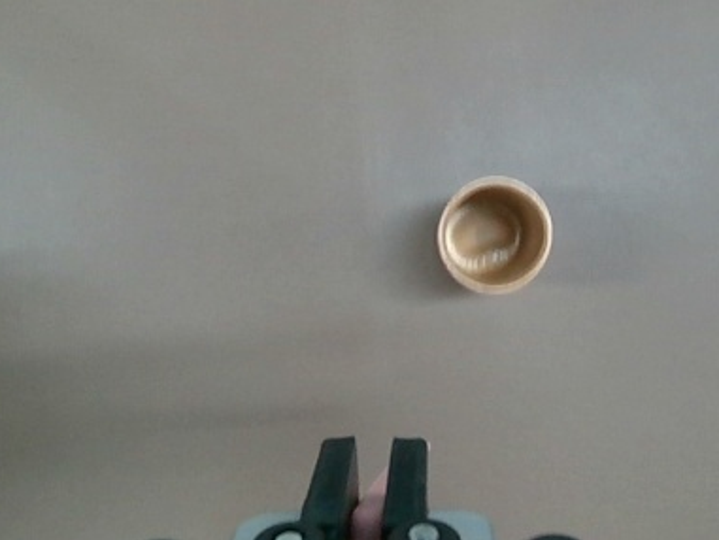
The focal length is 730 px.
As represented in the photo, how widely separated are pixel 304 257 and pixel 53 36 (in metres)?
0.301

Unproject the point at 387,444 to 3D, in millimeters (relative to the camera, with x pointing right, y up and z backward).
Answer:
(26, -152, -654)

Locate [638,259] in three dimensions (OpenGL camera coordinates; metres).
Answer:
(0.245, 0.009, -0.623)

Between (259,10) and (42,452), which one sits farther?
(42,452)

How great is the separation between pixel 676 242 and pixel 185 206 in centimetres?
43.4

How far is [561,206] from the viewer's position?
0.627 meters

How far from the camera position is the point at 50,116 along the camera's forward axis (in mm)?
667

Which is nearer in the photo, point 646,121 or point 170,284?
point 646,121

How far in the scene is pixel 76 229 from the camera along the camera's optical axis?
672 millimetres

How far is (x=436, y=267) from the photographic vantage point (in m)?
0.641

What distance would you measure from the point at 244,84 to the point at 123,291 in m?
0.213

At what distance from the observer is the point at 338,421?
658mm

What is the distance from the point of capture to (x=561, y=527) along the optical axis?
2.109 feet

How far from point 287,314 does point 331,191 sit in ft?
0.376

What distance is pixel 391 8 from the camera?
631mm

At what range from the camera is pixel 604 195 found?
0.623 m

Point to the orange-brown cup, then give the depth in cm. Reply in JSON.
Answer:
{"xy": [495, 235], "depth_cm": 61.1}
